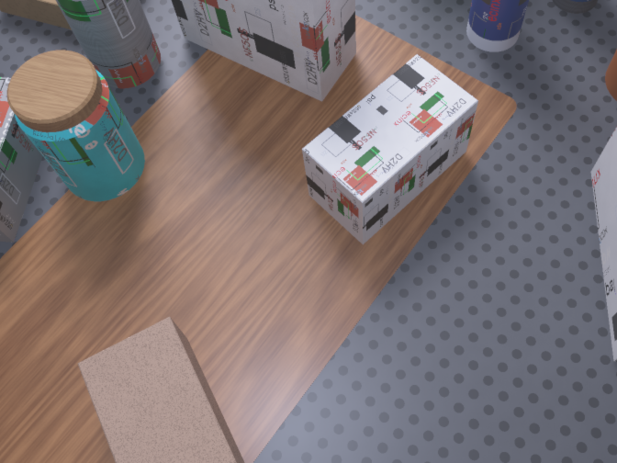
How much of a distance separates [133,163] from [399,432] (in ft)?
0.984

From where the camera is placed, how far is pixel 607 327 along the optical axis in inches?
20.41

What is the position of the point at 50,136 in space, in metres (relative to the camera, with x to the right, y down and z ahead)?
(-0.184, -0.068, 0.507)

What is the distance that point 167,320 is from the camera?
1.602 ft

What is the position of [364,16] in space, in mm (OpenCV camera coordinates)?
(53, -205, 665)

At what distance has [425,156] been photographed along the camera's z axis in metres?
0.526

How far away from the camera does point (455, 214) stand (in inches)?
22.36

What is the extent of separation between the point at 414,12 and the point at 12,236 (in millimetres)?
411

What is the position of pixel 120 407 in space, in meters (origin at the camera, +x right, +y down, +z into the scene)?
(-0.123, 0.116, 0.465)

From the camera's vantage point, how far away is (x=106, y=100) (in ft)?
1.702

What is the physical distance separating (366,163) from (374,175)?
0.039 ft

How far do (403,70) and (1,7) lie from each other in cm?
41.2

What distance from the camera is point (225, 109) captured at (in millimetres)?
629

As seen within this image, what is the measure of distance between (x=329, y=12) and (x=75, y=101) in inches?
8.00

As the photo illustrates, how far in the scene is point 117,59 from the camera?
605 millimetres

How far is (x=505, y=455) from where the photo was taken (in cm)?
48.5

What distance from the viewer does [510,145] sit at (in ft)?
1.942
